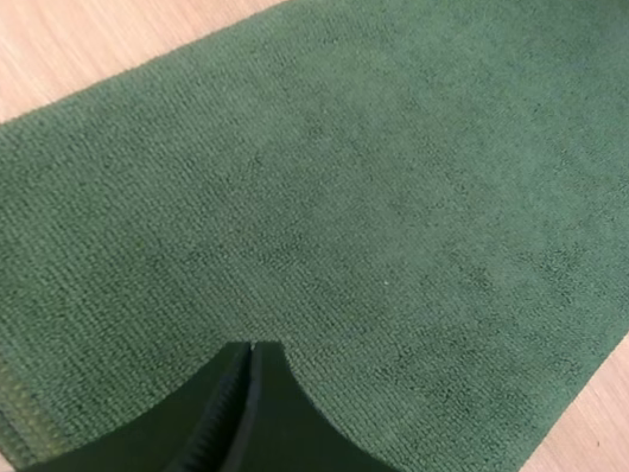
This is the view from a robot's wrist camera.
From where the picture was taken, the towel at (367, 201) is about 0.189 meters away.
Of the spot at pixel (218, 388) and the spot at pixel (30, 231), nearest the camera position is the spot at pixel (218, 388).
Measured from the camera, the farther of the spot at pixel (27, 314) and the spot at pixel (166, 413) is the spot at pixel (27, 314).
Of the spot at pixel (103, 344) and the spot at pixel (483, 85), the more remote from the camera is the spot at pixel (483, 85).
